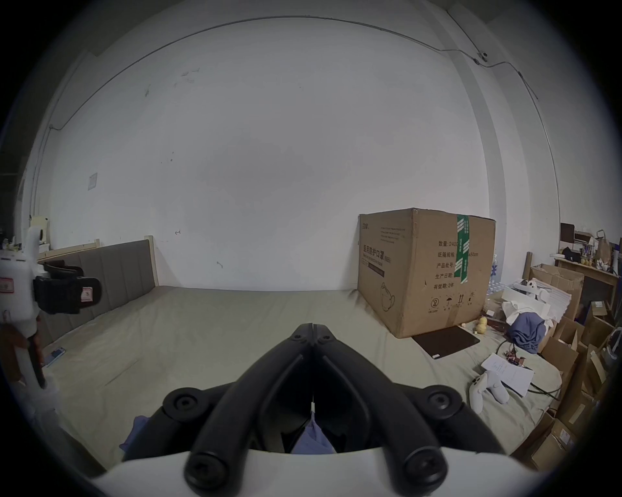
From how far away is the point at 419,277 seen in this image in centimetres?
58.5

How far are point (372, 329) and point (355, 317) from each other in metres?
0.13

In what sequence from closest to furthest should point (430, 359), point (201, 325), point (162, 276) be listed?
point (430, 359), point (201, 325), point (162, 276)

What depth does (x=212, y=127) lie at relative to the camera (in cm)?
100.3

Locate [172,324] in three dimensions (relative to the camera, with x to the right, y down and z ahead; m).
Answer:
(-0.616, 0.337, 0.630)

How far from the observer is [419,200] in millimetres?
1168

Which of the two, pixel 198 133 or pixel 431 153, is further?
pixel 431 153

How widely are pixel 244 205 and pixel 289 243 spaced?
37.7 cm

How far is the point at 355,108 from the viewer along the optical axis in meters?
1.05

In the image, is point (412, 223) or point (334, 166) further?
point (334, 166)

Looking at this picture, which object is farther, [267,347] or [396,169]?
[396,169]

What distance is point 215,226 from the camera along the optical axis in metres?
1.11

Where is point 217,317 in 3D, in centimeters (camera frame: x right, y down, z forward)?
(-43.6, 32.0, 75.9)

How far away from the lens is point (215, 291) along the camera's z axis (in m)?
1.10

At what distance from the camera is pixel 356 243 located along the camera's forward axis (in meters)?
1.19

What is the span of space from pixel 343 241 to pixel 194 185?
1.08m

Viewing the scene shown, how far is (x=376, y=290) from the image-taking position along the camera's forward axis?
87.8 cm

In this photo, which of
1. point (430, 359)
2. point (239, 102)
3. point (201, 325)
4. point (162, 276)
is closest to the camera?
point (430, 359)

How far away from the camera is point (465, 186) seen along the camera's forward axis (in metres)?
1.16

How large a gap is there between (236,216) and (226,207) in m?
0.10

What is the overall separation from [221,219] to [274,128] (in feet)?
2.31

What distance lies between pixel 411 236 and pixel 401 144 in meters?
0.94

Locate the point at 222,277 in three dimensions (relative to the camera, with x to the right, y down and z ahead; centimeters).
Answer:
(-59.9, 19.1, 115.2)
